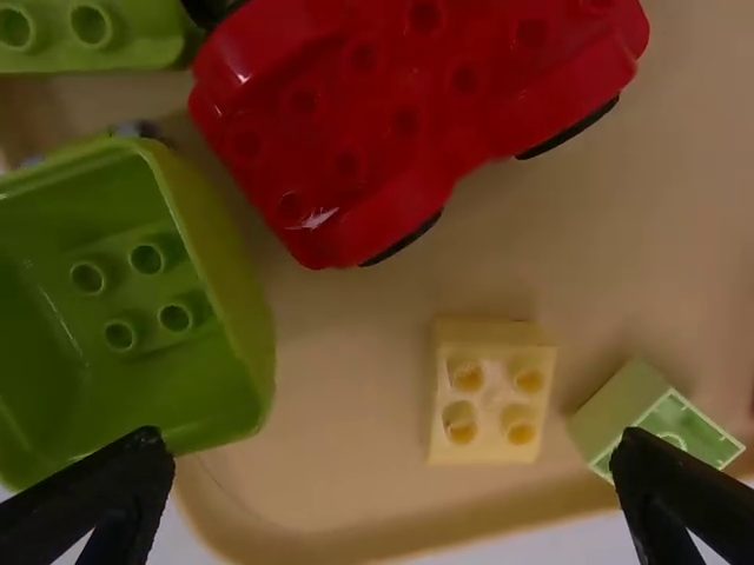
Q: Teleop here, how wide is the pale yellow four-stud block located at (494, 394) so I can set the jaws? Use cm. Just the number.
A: 3.3
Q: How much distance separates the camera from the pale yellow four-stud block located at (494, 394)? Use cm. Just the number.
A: 12.7
